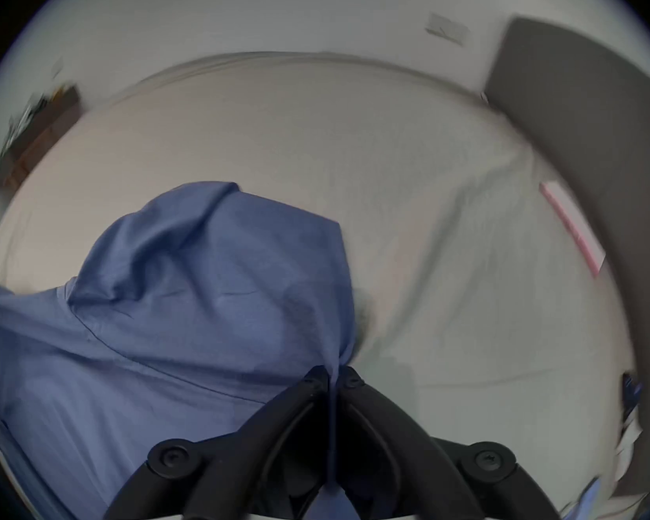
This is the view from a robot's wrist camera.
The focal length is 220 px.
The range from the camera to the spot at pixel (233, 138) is 234 millimeters.
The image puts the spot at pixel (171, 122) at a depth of 274 millimeters.
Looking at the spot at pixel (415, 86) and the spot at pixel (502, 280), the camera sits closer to the spot at pixel (502, 280).
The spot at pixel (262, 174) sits 197 millimeters from the camera.
